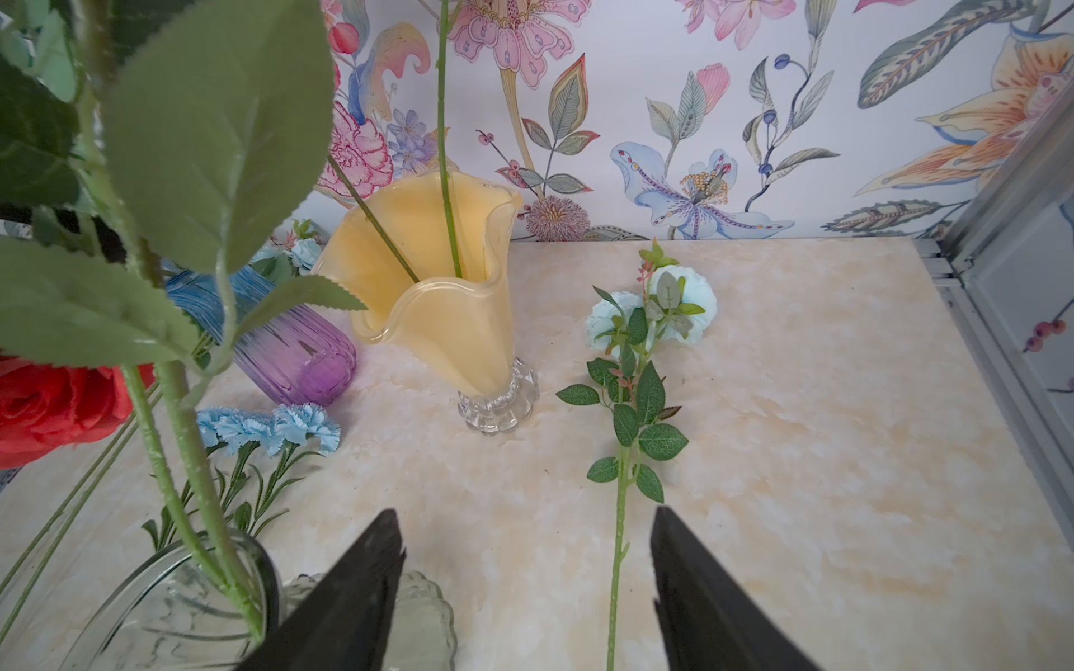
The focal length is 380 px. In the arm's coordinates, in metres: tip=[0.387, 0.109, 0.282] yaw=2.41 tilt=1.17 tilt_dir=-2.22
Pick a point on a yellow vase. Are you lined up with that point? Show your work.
Yellow vase: at (445, 315)
Spot straight below the gripper: (595, 622)
Error right in the image ~ -0.065 m
Error up in the image ~ 0.130 m
Image right, in the arm's axes = (cos(yaw), sin(yaw)) = (cos(2.41), sin(2.41)) = (-0.744, 0.668)
Image up, in the arm's axes = (-sin(yaw), cos(yaw)) = (-0.668, -0.744)
Move = error right * image right + error up * image up = -0.065 * (-0.744, 0.668) + 0.130 * (-0.668, -0.744) = (-0.038, -0.140) m
Goal = tip + move = (0.387, 0.109) + (-0.038, -0.140) = (0.349, -0.031) m
Distance to move = sqrt((-0.038)**2 + (-0.140)**2) = 0.145 m
Lined up (within 0.02 m)? 0.145 >= 0.02, so no
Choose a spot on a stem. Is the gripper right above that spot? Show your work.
Stem: at (449, 217)
Spot straight below the gripper: (595, 622)
Error right in the image ~ -0.076 m
Error up in the image ~ 0.228 m
Image right, in the arm's axes = (cos(yaw), sin(yaw)) = (cos(2.41), sin(2.41)) = (-0.744, 0.668)
Image up, in the arm's axes = (-sin(yaw), cos(yaw)) = (-0.668, -0.744)
Move = error right * image right + error up * image up = -0.076 * (-0.744, 0.668) + 0.228 * (-0.668, -0.744) = (-0.096, -0.220) m
Goal = tip + move = (0.387, 0.109) + (-0.096, -0.220) = (0.291, -0.111) m
Distance to move = sqrt((-0.096)**2 + (-0.220)**2) = 0.240 m
Lined up (within 0.02 m)? 0.240 >= 0.02, so no
